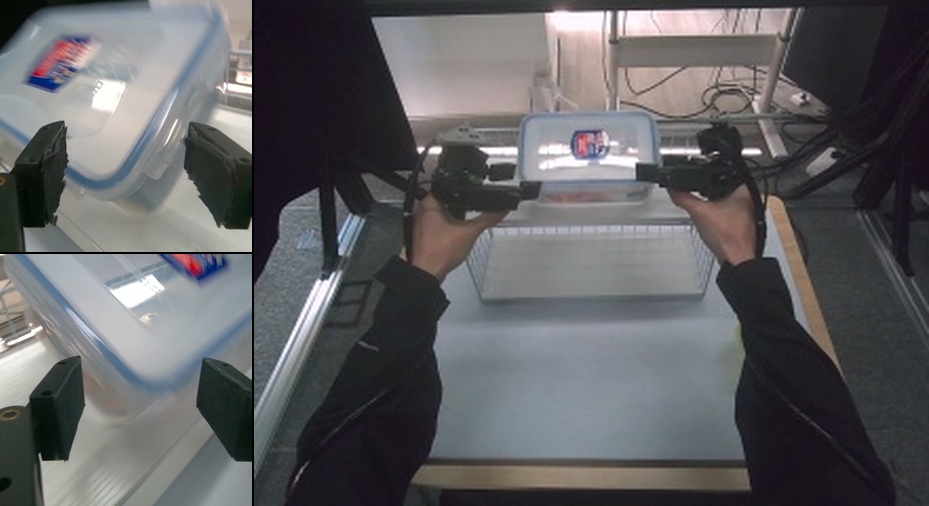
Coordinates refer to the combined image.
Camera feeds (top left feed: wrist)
Q: Between the spot at <192, 127> and the spot at <160, 198>, how far is it?
[a] 0.09 meters [b] 0.28 meters [c] 0.50 meters [d] 0.16 meters
A: [b] 0.28 meters
Q: As seen in the photo, which lies farther from the camera: the spot at <192, 127> or the spot at <160, 198>?
[a] the spot at <160, 198> [b] the spot at <192, 127>
A: [a] the spot at <160, 198>
Q: Of the spot at <92, 219> and the spot at <219, 233>, which sits deeper in the scene?
[a] the spot at <92, 219> [b] the spot at <219, 233>
A: [a] the spot at <92, 219>
Q: Tell me if the spot at <221, 184> is beyond 0.04 meters from the camera.
[a] Yes [b] No
A: [a] Yes
Q: At what distance from the camera does the spot at <221, 230> appear?
[a] 0.07 meters [b] 0.19 meters [c] 0.31 meters [d] 0.12 meters
A: [c] 0.31 meters
Q: How far off is the spot at <241, 141> from whoever took this picture?
[a] 0.43 meters [b] 0.64 meters [c] 0.97 meters
A: [a] 0.43 meters
Q: Estimate the real-world distance between the spot at <221, 230> and the spot at <241, 141>.
[a] 0.08 meters [b] 0.18 meters
A: [b] 0.18 meters
Q: How distant is the spot at <221, 184> from the spot at <219, 233>?
[a] 0.27 meters [b] 0.08 meters [c] 0.15 meters
A: [a] 0.27 meters
